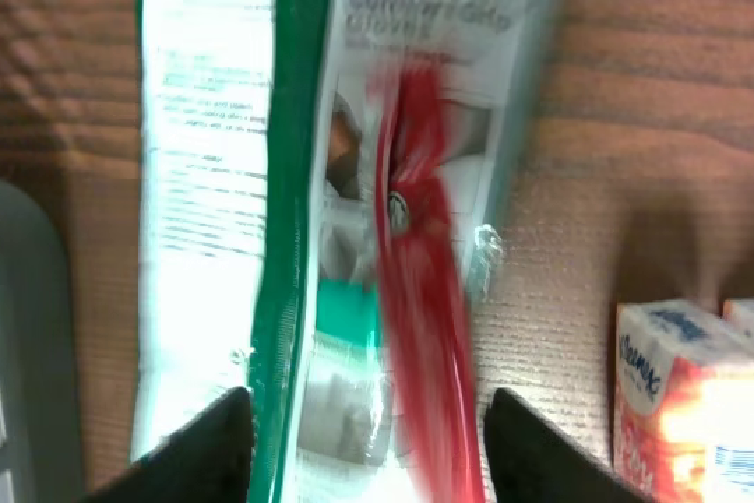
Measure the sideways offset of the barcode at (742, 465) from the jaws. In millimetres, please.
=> 94 right
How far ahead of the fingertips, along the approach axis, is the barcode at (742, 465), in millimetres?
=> 6
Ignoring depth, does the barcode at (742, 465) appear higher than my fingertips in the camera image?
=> no
